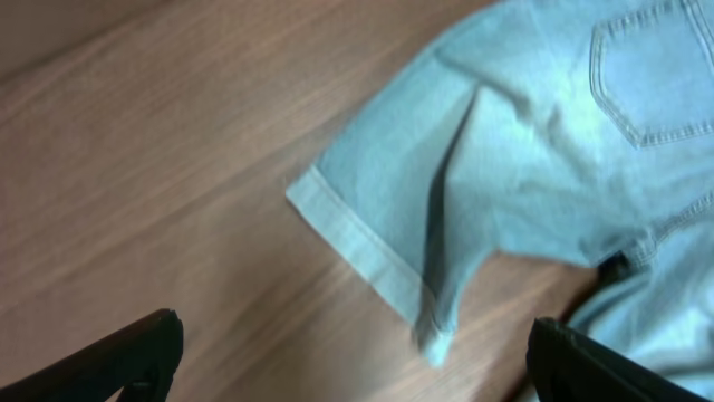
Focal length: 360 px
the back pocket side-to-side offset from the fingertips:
28.2 cm to the right
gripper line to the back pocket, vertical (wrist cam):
5.6 cm up
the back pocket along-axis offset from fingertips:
30.5 cm
